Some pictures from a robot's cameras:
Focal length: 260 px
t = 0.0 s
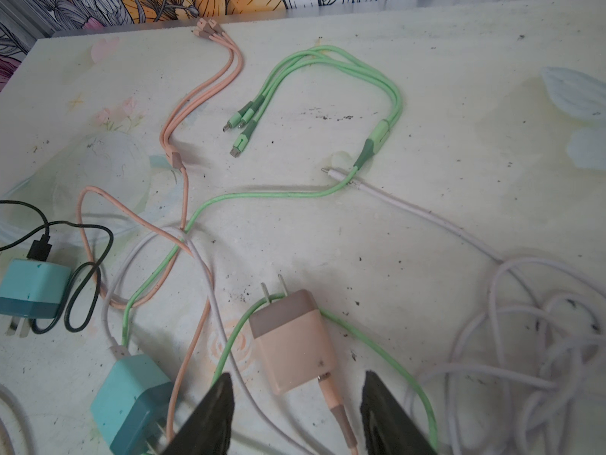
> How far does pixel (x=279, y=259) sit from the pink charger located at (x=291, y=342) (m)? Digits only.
0.065
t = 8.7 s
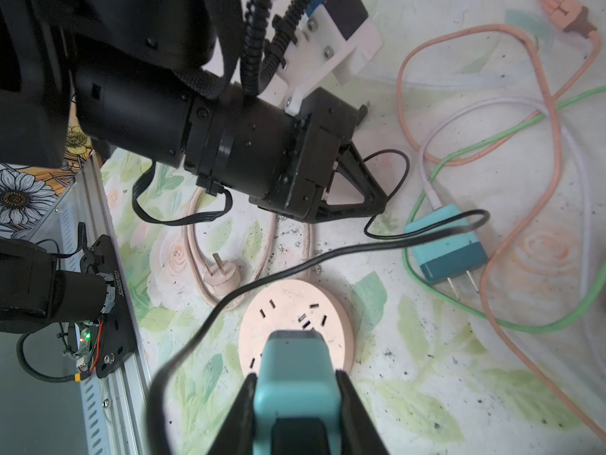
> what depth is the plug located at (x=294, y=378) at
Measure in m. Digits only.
0.075
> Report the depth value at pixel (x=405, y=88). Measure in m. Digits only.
0.265
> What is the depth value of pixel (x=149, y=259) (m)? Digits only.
0.357
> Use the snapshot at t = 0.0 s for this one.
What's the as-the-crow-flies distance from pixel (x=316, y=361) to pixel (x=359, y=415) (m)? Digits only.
0.044
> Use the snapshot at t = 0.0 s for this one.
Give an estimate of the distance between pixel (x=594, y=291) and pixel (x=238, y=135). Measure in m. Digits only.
0.278
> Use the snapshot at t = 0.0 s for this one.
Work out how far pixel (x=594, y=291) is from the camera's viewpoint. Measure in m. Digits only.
0.144
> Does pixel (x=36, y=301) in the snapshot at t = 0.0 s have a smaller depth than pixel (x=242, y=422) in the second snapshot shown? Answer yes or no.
no
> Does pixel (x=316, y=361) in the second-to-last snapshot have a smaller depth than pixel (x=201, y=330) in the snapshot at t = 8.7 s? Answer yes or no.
yes
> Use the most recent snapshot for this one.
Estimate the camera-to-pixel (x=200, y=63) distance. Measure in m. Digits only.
0.123
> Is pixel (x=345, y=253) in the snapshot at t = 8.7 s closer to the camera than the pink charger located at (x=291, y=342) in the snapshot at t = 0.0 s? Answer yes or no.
no
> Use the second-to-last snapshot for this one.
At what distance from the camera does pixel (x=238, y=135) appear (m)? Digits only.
0.253
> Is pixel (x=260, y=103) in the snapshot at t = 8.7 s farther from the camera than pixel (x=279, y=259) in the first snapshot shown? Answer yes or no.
no
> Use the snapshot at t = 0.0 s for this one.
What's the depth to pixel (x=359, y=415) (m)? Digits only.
0.148
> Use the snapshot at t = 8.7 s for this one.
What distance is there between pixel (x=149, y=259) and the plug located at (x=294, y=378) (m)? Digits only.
0.355
